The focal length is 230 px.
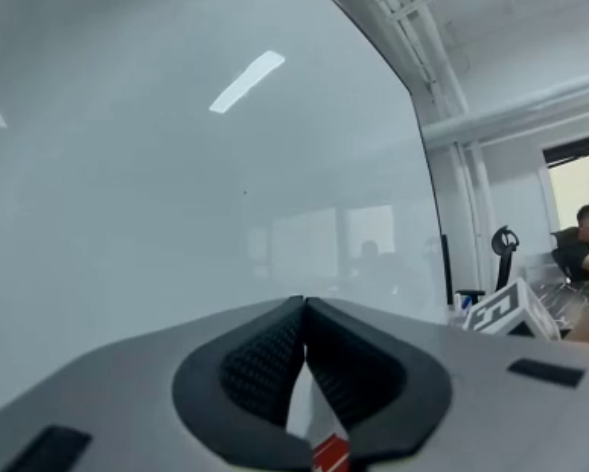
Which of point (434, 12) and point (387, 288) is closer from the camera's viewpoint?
point (387, 288)

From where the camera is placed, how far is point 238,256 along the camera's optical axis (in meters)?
0.184

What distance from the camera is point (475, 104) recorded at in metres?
1.613

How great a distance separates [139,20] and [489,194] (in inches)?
95.99

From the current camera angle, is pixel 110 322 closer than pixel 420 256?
Yes

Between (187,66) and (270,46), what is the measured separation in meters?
0.126

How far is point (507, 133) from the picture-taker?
1542 millimetres

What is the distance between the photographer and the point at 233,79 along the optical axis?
0.600ft

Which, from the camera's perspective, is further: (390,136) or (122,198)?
(390,136)

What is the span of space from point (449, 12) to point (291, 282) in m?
3.106

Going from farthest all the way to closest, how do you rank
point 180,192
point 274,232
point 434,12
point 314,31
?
point 434,12 → point 314,31 → point 274,232 → point 180,192

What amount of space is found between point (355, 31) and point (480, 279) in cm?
226.4

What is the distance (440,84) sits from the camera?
1.770 metres

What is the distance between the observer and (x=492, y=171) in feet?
5.653

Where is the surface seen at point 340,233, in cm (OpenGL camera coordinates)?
(5.7, 0.2, -28.6)

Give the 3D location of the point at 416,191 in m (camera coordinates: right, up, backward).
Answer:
(0.327, 0.111, -0.561)

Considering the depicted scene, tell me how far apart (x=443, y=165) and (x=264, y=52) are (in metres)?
2.487

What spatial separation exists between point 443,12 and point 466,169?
1.764 m

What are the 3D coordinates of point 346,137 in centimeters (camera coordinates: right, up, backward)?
(7.9, 14.7, -31.9)

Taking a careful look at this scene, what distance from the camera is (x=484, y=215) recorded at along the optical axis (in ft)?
5.612

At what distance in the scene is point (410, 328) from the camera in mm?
78

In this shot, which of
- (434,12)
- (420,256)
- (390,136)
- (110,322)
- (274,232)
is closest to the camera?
(110,322)

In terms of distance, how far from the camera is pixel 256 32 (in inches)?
7.98
